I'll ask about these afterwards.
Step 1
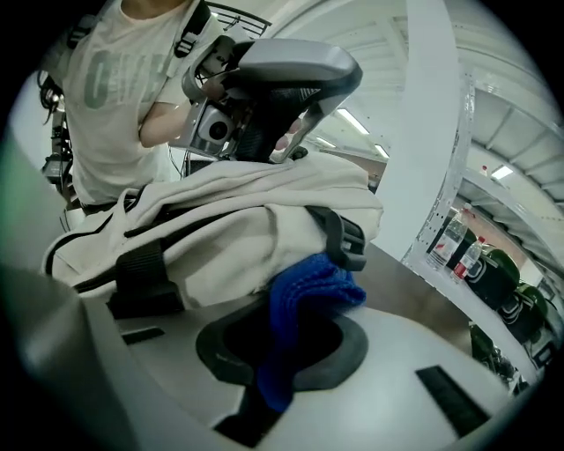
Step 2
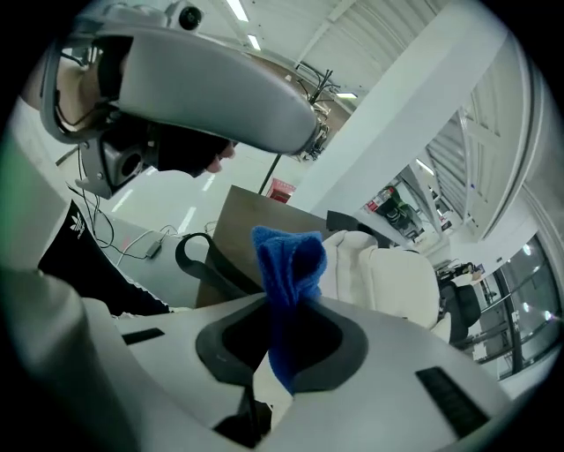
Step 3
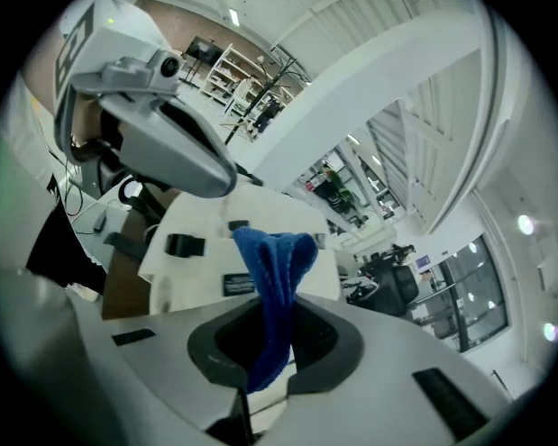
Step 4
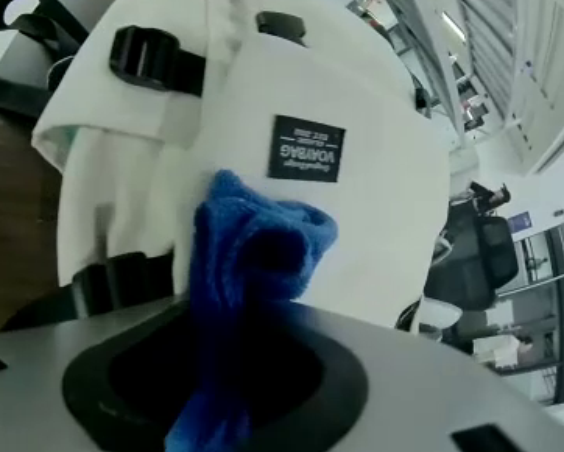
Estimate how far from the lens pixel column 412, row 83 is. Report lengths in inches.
About 7.9 in.
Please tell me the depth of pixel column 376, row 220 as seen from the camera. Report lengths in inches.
About 6.2 in.
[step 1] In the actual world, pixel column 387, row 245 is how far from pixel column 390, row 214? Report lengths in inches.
About 4.8 in.
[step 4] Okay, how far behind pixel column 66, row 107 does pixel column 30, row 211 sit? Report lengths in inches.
About 1.1 in.
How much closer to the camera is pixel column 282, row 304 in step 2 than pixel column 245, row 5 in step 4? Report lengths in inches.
1.0 in.
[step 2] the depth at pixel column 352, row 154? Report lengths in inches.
About 16.0 in.
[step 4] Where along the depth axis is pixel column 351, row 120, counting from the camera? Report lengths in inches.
About 5.0 in.
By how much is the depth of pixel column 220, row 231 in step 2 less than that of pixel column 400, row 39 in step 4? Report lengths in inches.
191.0 in.
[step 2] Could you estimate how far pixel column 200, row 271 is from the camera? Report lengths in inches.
About 6.6 in.
